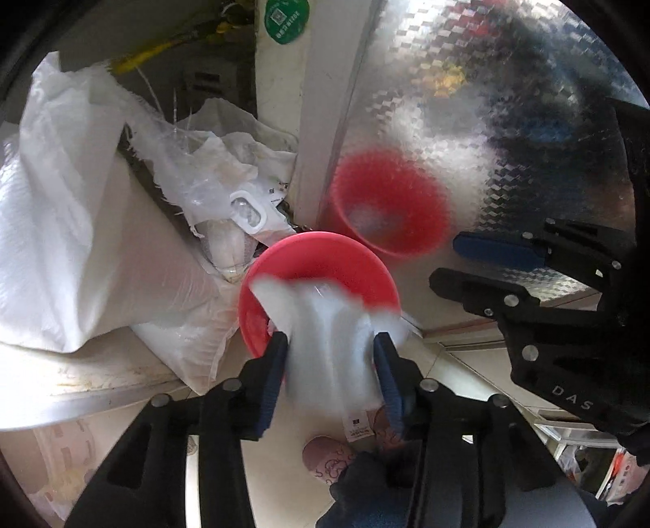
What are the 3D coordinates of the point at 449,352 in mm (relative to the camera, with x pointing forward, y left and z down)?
(520, -288, 188)

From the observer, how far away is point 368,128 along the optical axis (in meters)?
0.188

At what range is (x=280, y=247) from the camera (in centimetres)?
35.3

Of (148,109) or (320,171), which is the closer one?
(148,109)

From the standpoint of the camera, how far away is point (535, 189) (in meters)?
0.133

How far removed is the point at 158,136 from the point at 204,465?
0.839 ft

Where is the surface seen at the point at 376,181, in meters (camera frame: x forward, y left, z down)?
(0.241, -0.050, -0.094)

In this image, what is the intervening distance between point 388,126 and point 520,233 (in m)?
0.151

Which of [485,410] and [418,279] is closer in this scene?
[485,410]

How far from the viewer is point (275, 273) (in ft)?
1.307

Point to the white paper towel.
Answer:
(331, 345)

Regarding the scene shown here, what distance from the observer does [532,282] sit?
0.204m

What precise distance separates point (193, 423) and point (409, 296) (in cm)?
40.1

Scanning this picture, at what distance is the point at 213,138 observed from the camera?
0.224 metres

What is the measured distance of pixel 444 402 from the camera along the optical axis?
0.066 meters

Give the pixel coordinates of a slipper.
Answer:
(325,459)

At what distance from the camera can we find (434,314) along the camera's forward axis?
16.43 inches

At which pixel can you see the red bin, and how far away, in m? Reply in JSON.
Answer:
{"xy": [325, 254], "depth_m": 0.404}

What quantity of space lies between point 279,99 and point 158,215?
7.90 inches

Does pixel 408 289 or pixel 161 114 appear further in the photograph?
pixel 408 289
